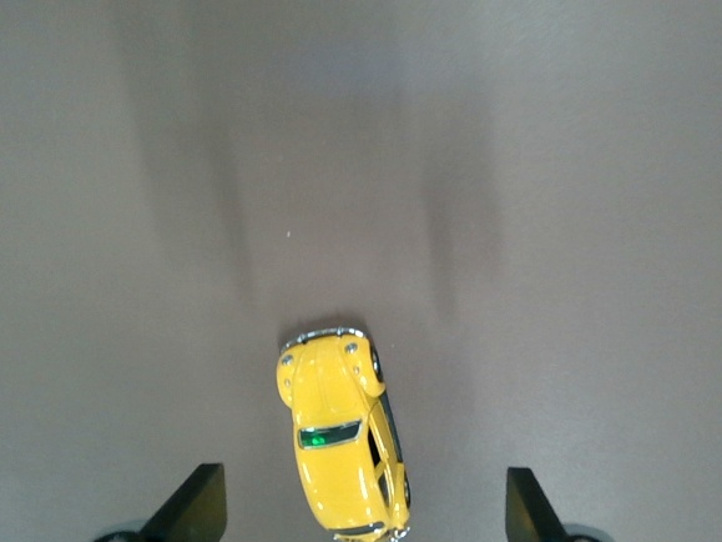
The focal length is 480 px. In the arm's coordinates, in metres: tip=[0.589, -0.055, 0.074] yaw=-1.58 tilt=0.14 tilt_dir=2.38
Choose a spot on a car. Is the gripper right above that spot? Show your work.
Car: pixel (342, 436)
Where the gripper would land: (393, 390)
Gap right in the picture ≈ -0.019 m
Gap up in the picture ≈ -0.008 m
Picture right, in the arm's axes = (cos(yaw), sin(yaw)) = (cos(-1.58), sin(-1.58)) = (-0.009, -1.000)
Picture up, in the arm's axes = (-sin(yaw), cos(yaw)) = (1.000, -0.009)
Move = gap right × picture right + gap up × picture up = -0.019 × (-0.009, -1.000) + (-0.008) × (1.000, -0.009) = (-0.008, 0.019) m
New position = tip + move = (0.589, -0.055) + (-0.008, 0.019) = (0.581, -0.036) m
Distance to move = √((-0.008)² + 0.019²) = 0.021 m
Lined up (within 0.02 m)? 0.021 ≥ 0.02, so no
